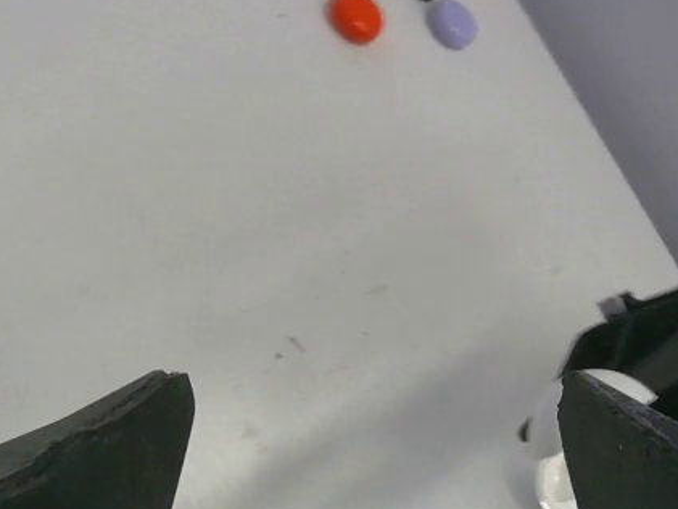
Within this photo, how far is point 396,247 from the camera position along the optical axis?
49.8 cm

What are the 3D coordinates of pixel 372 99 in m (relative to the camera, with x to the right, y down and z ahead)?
(0.029, -0.131, 0.549)

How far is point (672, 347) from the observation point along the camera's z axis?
21.4cm

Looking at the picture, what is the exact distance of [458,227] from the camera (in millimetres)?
542

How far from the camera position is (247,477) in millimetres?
369

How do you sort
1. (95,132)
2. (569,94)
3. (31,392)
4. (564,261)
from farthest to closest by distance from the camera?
(569,94), (564,261), (95,132), (31,392)

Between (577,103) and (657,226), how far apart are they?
0.173 metres

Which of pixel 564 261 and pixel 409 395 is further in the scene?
pixel 564 261

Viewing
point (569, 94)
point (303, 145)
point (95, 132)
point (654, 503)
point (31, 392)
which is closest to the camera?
point (654, 503)

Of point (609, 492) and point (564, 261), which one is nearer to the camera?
point (609, 492)

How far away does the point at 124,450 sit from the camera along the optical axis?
11.1 cm

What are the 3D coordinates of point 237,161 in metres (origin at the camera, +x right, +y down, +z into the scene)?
(-0.071, -0.064, 0.455)

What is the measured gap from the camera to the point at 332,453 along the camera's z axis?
15.82 inches

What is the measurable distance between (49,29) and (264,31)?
0.529 ft

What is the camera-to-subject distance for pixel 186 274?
40.1 centimetres

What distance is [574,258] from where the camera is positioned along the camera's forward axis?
610mm

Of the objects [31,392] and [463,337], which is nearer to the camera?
[31,392]

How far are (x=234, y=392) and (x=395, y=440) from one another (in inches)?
4.72

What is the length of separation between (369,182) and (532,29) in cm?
35.7

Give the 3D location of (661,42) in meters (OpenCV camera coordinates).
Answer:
(0.349, -0.229, 0.682)

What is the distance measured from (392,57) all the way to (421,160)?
105 mm

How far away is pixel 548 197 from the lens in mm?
625
